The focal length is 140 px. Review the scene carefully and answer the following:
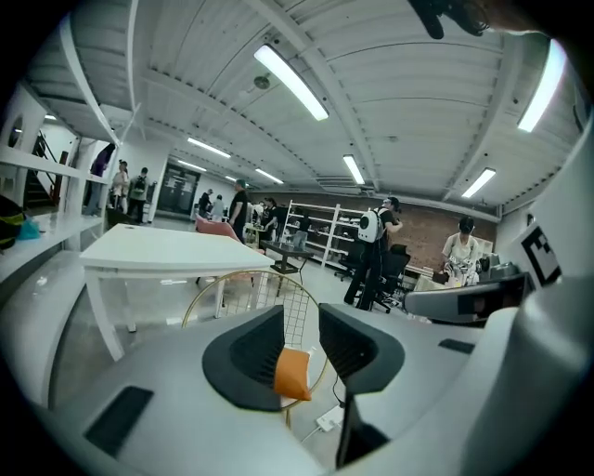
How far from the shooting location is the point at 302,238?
4.212 meters

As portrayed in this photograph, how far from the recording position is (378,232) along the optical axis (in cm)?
178.8

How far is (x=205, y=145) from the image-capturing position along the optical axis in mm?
2820

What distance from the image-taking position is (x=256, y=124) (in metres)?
2.404

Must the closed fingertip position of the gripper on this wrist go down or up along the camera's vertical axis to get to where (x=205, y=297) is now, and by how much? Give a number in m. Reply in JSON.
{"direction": "down", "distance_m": 0.625}

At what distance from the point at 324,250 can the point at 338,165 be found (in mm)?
2681

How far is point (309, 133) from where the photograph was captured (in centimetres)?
245.7

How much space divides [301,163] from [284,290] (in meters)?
3.371

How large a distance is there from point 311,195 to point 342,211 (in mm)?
1696

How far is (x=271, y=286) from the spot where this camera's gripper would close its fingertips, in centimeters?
211.8

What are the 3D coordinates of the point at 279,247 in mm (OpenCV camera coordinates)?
(-263, 153, 1906)

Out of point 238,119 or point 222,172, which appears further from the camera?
point 222,172

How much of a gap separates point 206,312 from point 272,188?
5.673 meters

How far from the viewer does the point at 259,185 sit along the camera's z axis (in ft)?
19.319

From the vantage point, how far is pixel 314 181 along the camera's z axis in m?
4.969

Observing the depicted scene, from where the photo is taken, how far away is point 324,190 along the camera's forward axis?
5022 mm

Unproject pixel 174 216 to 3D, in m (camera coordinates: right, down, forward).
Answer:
(-4.765, -0.782, 4.282)

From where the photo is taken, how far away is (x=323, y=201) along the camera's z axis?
5115 millimetres

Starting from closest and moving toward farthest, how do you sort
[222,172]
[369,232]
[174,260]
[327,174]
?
[174,260]
[369,232]
[327,174]
[222,172]

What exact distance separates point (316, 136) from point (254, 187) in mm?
4184

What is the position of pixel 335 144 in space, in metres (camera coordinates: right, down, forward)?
(0.775, -1.955, 2.616)

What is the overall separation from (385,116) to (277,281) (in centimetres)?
312.8

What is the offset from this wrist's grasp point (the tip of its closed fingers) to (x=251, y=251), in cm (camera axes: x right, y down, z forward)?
(-30.4, 3.8, 72.7)

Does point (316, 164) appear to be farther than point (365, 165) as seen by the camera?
Yes

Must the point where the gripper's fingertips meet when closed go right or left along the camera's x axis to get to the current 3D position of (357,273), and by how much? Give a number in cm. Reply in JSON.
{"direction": "right", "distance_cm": 90.7}

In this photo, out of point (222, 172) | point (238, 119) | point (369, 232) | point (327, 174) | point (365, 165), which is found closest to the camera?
point (369, 232)

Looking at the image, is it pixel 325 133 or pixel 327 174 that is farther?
pixel 327 174
